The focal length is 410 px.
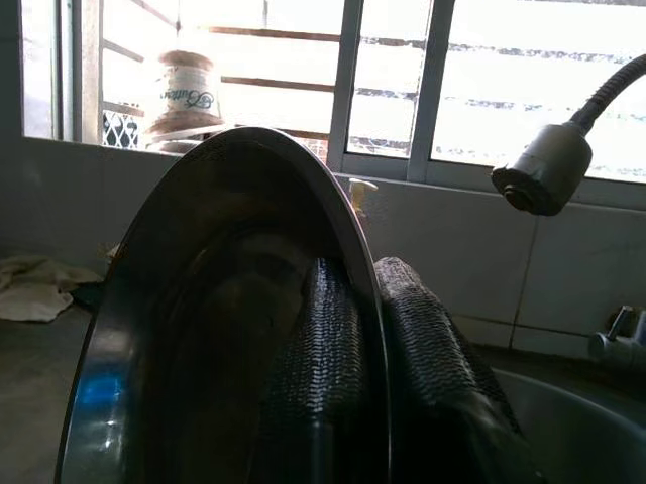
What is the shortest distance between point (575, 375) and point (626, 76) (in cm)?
33.2

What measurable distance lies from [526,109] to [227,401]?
0.553m

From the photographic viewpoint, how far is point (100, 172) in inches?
22.66

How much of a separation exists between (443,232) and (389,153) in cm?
15.9

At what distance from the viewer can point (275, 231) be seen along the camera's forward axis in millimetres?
164

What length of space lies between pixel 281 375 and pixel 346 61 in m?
0.579

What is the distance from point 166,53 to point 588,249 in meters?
0.761

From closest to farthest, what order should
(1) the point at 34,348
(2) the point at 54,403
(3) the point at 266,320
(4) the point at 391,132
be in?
(3) the point at 266,320 < (2) the point at 54,403 < (1) the point at 34,348 < (4) the point at 391,132

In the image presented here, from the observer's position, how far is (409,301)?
74 mm

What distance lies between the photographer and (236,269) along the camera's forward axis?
0.180m

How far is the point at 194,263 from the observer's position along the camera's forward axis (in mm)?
190

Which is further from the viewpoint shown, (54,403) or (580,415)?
(580,415)

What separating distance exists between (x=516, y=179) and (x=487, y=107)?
340mm

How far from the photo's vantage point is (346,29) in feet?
1.864

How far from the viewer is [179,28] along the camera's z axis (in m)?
0.811

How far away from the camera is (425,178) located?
1.815ft

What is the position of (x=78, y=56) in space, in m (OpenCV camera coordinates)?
(-0.400, -0.290, 0.652)

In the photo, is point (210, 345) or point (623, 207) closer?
point (210, 345)

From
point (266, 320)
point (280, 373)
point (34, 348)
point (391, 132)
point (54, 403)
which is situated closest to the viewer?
point (280, 373)

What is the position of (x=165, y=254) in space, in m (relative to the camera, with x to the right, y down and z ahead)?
(-0.075, 0.009, 0.188)

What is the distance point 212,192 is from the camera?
0.555 feet

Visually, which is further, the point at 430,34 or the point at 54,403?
the point at 430,34

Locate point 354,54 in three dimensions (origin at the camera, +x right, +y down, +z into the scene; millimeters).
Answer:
(41, -255, 571)
